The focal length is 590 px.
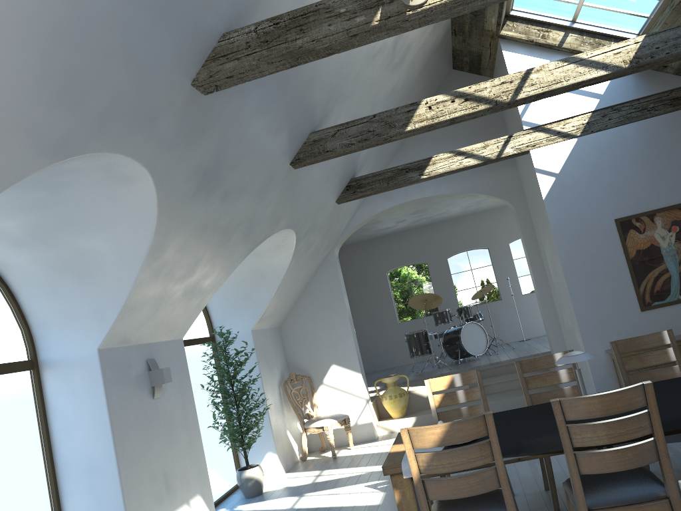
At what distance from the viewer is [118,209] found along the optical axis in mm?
3799

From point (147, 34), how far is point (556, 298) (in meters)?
6.15

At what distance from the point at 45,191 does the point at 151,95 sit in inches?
37.3

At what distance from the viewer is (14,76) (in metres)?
2.35

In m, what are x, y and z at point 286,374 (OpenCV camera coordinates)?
(-0.75, 1.67, 8.32)

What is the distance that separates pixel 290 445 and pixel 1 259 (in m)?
4.73

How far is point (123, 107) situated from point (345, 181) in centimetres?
424

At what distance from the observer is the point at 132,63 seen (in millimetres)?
2867

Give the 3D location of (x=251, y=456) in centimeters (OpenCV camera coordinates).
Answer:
(-109, 247, 726)

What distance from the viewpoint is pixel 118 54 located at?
2.76 meters

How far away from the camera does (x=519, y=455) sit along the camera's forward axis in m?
3.23

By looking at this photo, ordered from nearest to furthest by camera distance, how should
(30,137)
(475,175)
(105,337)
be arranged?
(30,137)
(105,337)
(475,175)

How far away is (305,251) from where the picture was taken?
738 centimetres

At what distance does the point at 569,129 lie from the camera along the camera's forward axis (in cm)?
673

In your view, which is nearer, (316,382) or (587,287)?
(587,287)

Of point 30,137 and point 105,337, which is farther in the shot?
point 105,337

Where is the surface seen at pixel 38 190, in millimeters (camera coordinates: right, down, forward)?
(-1769, -379, 3451)

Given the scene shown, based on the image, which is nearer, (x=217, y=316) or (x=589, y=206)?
(x=589, y=206)

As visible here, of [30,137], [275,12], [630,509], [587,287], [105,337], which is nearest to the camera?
[30,137]

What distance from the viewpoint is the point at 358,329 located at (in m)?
13.5

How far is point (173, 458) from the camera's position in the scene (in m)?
4.88

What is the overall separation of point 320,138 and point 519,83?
5.76 ft

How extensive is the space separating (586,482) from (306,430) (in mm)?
5165
